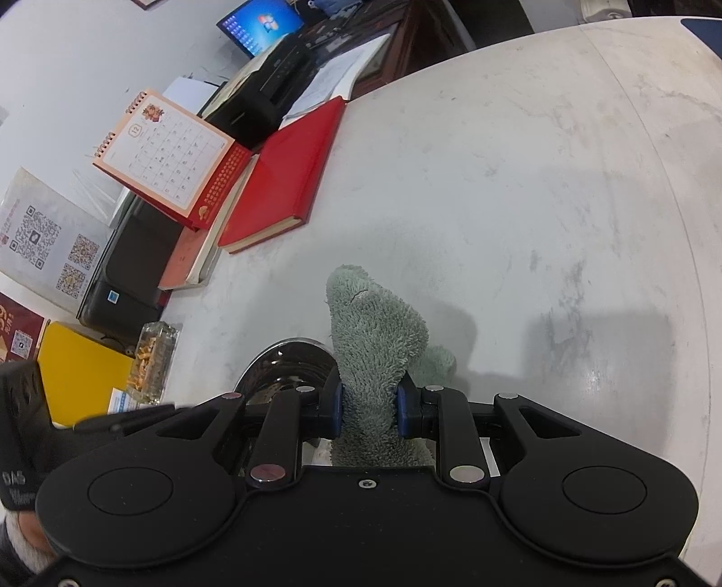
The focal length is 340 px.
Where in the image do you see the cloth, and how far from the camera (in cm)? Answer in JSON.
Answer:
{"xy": [377, 334], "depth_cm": 12.3}

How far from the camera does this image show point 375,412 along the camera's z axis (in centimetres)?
11.3

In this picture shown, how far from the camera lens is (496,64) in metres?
0.310

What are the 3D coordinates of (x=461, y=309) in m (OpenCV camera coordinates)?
(0.062, 0.009, 0.219)

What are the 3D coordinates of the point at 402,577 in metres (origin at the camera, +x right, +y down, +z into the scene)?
(0.005, 0.038, 0.034)

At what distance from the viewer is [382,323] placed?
0.408 ft

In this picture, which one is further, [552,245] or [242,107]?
[242,107]

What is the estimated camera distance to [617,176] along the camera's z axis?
178 mm

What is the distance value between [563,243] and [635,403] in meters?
0.110

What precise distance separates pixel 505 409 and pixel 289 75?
94.3 centimetres

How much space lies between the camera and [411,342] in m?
0.123

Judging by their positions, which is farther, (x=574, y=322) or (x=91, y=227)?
(x=91, y=227)

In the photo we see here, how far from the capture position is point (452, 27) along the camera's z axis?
1.244 meters

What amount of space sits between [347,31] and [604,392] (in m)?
1.178

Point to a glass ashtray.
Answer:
(151, 361)

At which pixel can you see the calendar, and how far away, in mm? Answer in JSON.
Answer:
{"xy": [167, 158], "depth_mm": 458}

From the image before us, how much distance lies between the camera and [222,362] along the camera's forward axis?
14.84 inches

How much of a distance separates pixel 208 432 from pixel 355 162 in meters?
0.369

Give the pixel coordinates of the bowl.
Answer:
(289, 366)

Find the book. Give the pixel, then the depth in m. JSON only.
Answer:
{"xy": [284, 181], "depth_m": 0.430}

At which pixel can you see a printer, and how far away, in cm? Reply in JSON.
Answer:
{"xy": [257, 104], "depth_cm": 66.8}

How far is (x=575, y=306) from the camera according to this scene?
17.1 cm

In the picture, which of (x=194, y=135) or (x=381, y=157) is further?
(x=194, y=135)
